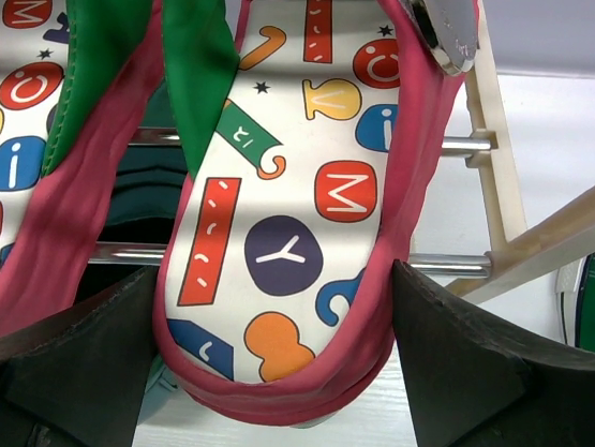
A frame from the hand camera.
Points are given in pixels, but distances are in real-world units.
<question>Measure how far the spot at pixel (183, 240) and the spot at pixel (480, 268) are from each other.</question>
<answer>12 cm</answer>
<question>The spot at pixel (139, 309) — depth?</question>
<answer>12 cm</answer>
<question>In terms of depth, which comes first from the camera: the spot at pixel (480, 268) or the spot at pixel (588, 300)?</question>
<answer>The spot at pixel (480, 268)</answer>
<question>For this image, determine the depth of the spot at pixel (107, 139).</question>
<answer>17 cm</answer>
<question>Is the camera more than 6 cm away from the spot at pixel (183, 240)?</question>
<answer>Yep</answer>
<question>How far away from the viewer does the spot at pixel (514, 262) sit?</question>
<answer>16 cm</answer>
